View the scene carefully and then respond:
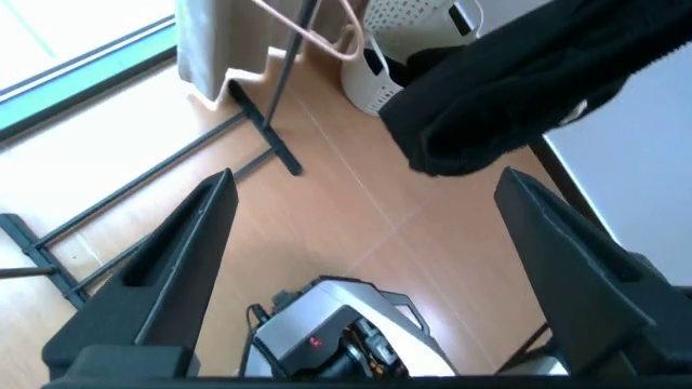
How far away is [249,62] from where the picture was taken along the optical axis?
1172mm

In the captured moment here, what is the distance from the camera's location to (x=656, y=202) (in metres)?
1.37

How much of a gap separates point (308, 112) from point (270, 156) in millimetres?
225

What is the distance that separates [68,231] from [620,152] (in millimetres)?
1933

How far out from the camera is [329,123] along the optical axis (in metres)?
1.33

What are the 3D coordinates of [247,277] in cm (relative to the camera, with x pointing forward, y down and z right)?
(113.7, 27.2, -31.4)

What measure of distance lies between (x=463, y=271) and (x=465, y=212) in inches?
9.56

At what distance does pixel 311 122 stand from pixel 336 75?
0.762ft

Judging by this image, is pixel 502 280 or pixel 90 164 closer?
pixel 90 164

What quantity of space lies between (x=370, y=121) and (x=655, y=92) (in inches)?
38.70

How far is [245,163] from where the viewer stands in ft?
3.95

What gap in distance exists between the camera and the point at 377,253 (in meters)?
1.30

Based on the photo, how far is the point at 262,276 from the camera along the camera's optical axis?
1153mm

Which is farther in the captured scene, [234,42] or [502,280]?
[502,280]

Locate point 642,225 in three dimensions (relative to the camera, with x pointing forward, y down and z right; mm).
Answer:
(1452, 135, 1243)

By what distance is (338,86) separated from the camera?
1.37 meters

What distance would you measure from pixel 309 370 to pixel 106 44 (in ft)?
3.77

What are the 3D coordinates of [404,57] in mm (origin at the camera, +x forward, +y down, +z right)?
(1380, -532, 238)

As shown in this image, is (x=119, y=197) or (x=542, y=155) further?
(x=542, y=155)

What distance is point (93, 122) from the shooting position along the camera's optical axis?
107.7 cm

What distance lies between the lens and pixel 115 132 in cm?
109.2
